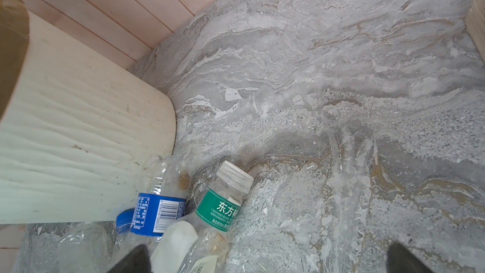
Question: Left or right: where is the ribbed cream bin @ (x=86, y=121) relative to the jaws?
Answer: Looks like left.

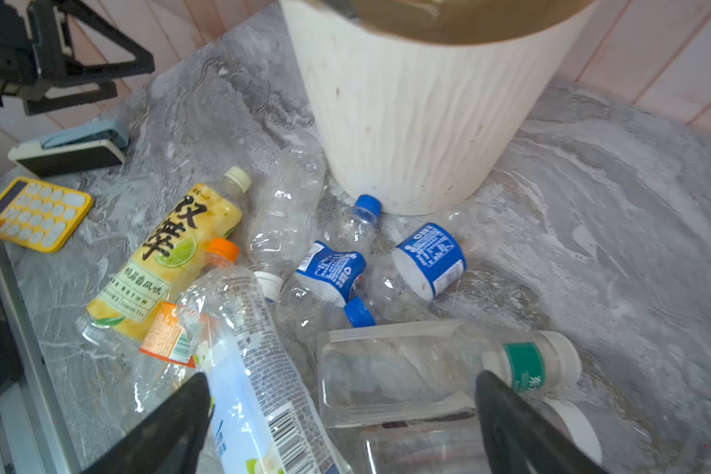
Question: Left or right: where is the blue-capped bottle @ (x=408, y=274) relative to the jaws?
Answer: Looks like right.

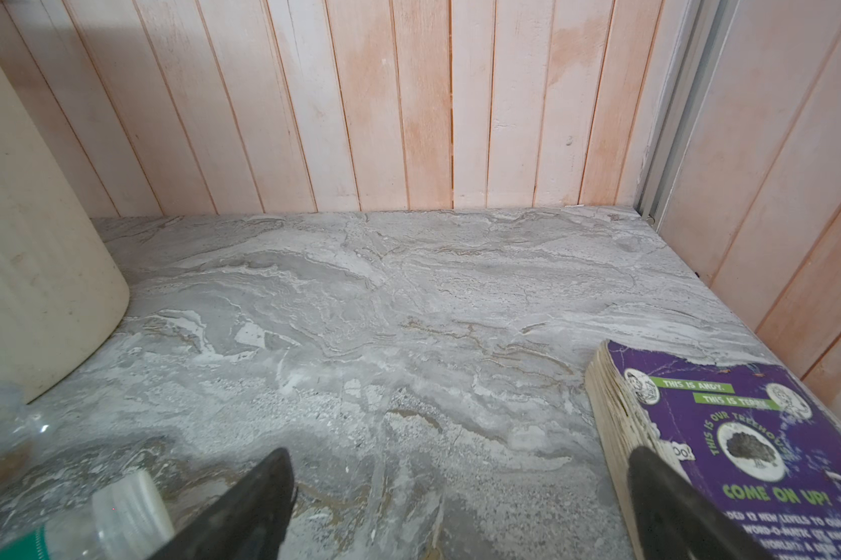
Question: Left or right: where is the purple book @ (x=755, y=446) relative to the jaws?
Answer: Looks like right.

